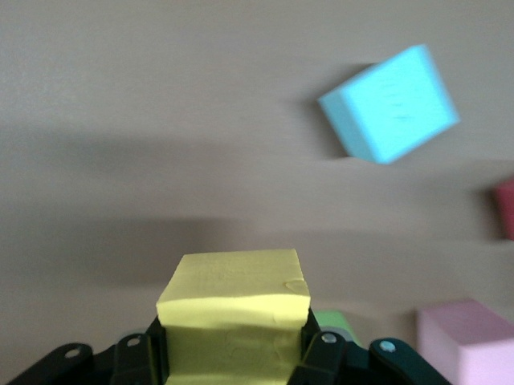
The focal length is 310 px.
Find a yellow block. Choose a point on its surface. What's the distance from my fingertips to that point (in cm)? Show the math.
Where the fingertips would meet: at (238, 306), depth ≈ 16.4 cm
Yellow block: at (233, 309), depth ≈ 12.0 cm
Ahead = object depth − fingertip depth = 12.0 − 16.4 = -4.4 cm
Right of the fingertips ≈ 0.1 cm
Down from the fingertips ≈ -1.5 cm
Straight-line distance = √(ahead² + right² + down²) = √((-4.4)² + 0.1² + (-1.5)²) = 4.6 cm
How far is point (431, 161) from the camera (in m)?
0.282
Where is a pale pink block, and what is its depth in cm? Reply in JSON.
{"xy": [467, 341], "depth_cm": 25.8}
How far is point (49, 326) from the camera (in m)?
0.285
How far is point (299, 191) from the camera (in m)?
0.278
